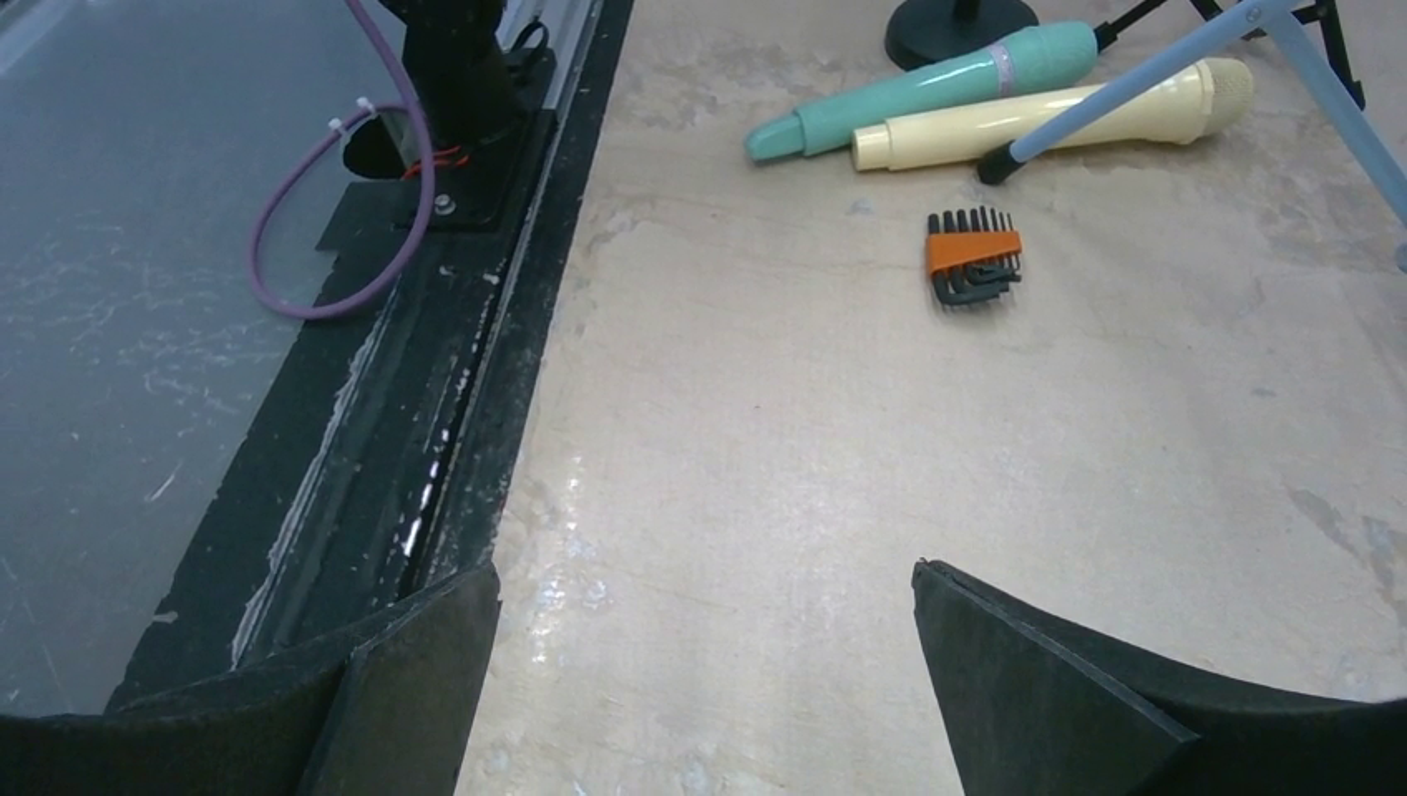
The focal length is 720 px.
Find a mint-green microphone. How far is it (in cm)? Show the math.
Pixel: (1037, 58)
Edge pixels: (747, 137), (1095, 45)
Apparent size = √((1095 - 747)² + (137 - 45)²) = 360 px
Physical size ≈ 23.2 cm
Distance from the camera = focal length × physical size / apparent size = 720 × 23.2 / 360 = 46.4 cm
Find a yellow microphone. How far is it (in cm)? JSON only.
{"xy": [1193, 103], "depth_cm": 42.1}
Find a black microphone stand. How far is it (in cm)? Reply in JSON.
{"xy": [939, 42], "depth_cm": 51.4}
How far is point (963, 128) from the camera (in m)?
0.439
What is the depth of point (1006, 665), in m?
0.102
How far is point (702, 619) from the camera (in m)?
0.313
